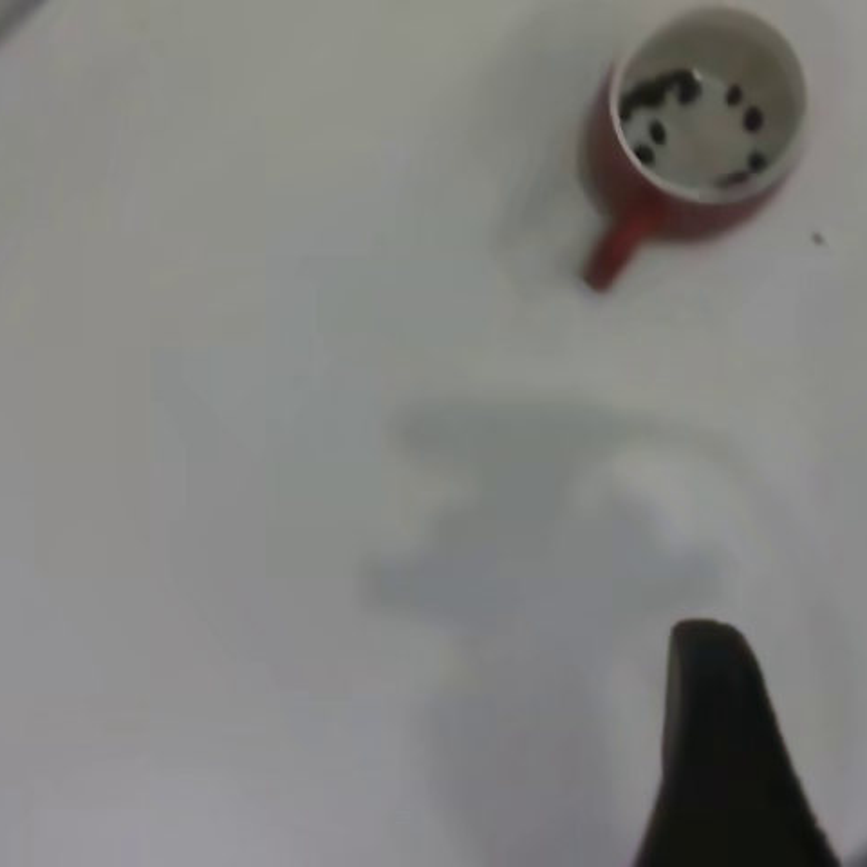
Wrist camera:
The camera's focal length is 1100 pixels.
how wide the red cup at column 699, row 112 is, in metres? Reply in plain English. Measured across, the red cup at column 699, row 112 comes to 0.102 m.
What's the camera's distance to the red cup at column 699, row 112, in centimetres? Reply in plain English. From where the picture was taken, the red cup at column 699, row 112 is about 50.6 cm away.
